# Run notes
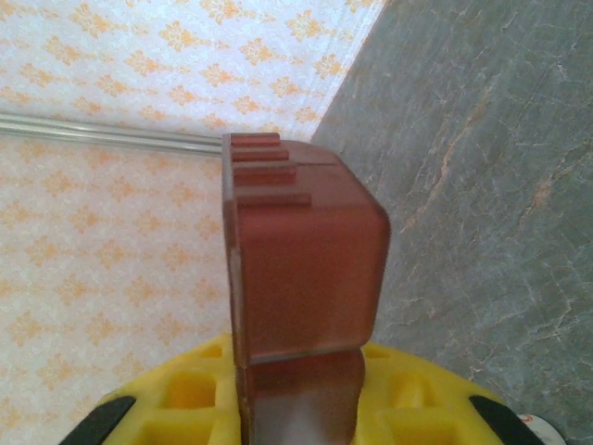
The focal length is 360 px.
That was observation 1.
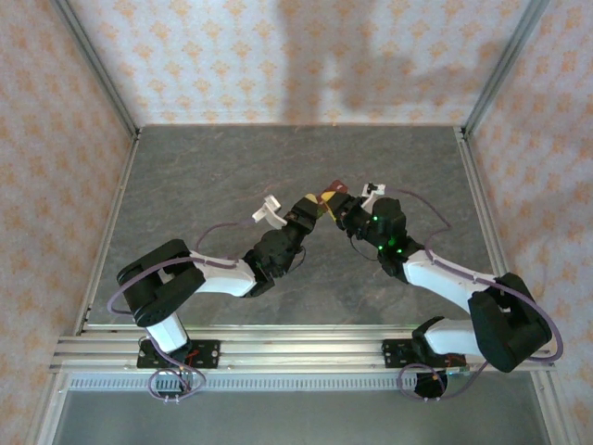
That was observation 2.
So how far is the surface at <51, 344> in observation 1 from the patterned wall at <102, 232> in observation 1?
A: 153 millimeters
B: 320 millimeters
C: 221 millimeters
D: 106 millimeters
C

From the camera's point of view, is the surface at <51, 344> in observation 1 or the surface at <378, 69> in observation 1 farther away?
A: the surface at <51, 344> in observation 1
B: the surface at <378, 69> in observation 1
A

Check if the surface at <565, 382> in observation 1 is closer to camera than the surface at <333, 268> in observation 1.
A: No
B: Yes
A

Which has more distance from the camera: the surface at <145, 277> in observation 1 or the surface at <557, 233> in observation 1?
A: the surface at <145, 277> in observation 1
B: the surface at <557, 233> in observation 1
A

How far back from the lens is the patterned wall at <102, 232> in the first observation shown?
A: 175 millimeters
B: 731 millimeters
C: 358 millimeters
B

